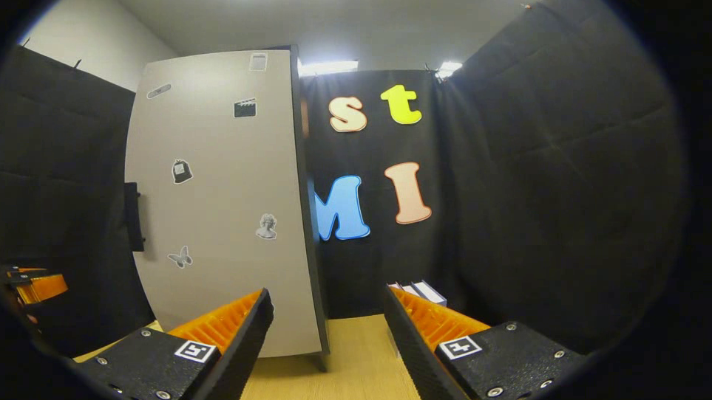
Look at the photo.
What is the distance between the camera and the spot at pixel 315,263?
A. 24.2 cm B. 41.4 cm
B

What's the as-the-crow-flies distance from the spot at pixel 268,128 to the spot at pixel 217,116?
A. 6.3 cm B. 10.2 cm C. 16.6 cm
B

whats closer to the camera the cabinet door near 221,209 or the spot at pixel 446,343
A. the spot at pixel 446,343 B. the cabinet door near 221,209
A

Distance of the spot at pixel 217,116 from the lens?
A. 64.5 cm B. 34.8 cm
B

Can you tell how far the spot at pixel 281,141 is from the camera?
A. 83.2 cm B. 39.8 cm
B

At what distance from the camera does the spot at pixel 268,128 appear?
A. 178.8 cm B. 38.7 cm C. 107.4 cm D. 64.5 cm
B

